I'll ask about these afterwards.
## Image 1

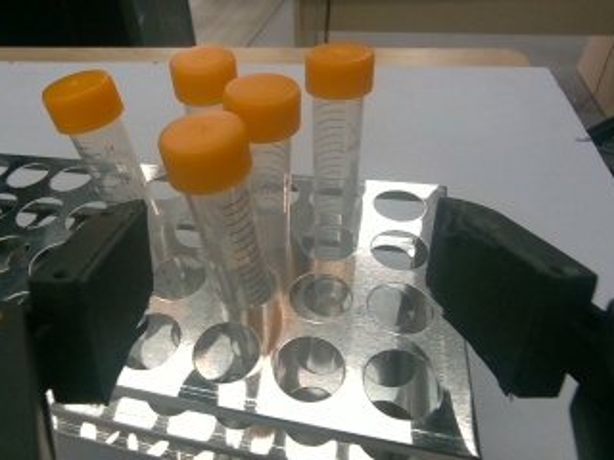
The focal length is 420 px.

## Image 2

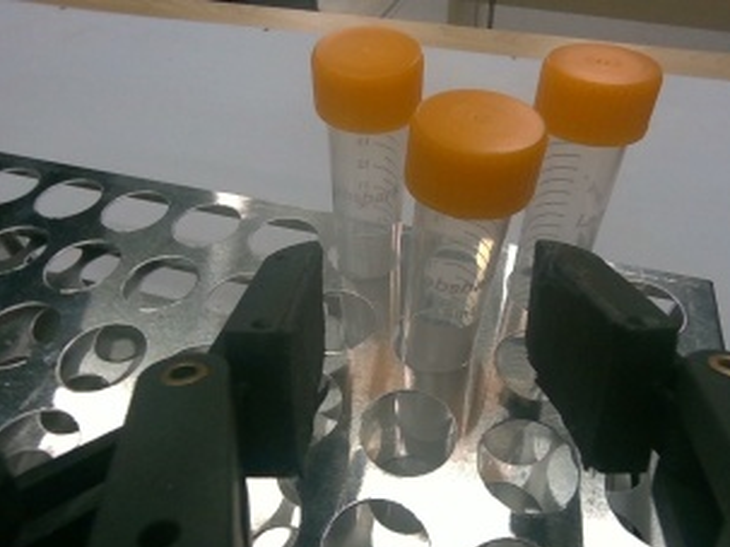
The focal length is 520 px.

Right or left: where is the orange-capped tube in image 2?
right
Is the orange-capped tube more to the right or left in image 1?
left
